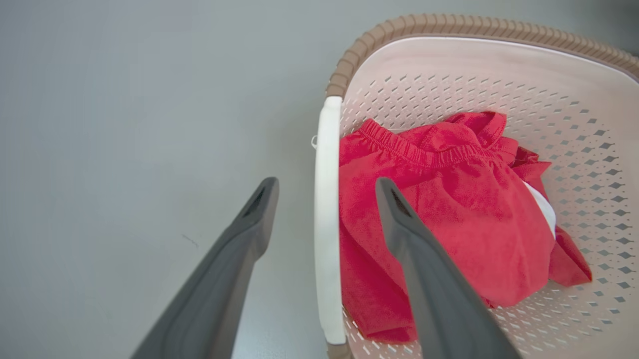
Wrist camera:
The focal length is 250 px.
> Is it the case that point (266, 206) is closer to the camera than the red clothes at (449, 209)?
yes
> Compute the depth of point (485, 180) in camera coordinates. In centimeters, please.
17.1 cm
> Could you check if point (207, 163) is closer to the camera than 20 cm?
no
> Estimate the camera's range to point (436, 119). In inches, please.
8.7 in
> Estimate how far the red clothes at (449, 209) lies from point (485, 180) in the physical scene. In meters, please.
0.037 m
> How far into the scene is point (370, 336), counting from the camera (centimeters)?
16.7 cm
